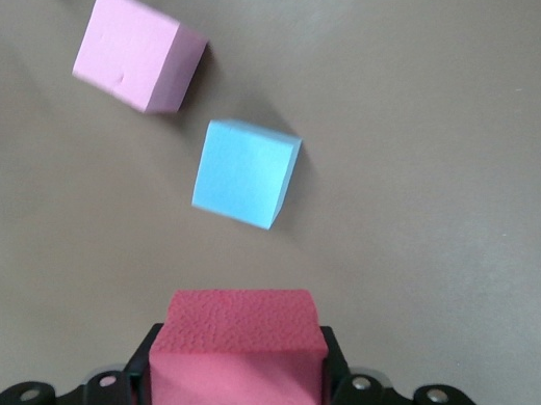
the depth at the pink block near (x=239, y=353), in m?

0.124

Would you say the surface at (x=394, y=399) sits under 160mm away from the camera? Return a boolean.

True

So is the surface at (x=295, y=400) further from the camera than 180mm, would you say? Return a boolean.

False

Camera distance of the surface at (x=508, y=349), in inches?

13.0

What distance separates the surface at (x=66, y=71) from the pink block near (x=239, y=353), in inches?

12.5

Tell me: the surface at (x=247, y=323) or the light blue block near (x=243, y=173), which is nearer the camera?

surface at (x=247, y=323)

